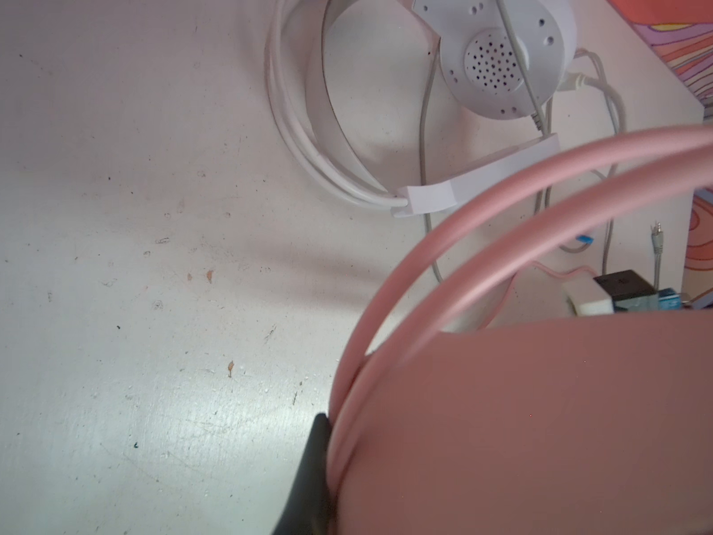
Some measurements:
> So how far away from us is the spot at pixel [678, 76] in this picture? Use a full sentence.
The scene depth at the spot at pixel [678, 76] is 0.580 m.
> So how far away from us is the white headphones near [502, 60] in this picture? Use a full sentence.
The scene depth at the white headphones near [502, 60] is 0.240 m.
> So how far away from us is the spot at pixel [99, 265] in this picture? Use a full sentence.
The scene depth at the spot at pixel [99, 265] is 0.167 m.
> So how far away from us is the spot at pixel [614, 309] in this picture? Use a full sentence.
The scene depth at the spot at pixel [614, 309] is 0.216 m.
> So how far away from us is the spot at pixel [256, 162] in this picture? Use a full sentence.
The scene depth at the spot at pixel [256, 162] is 0.209 m.
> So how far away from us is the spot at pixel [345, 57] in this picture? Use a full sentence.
The scene depth at the spot at pixel [345, 57] is 0.238 m.
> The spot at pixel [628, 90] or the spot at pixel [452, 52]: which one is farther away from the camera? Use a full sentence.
Checking the spot at pixel [628, 90] against the spot at pixel [452, 52], the farther from the camera turns out to be the spot at pixel [628, 90].
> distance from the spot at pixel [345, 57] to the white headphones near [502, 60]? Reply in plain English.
Straight-line distance, the spot at pixel [345, 57] to the white headphones near [502, 60]: 0.122 m.
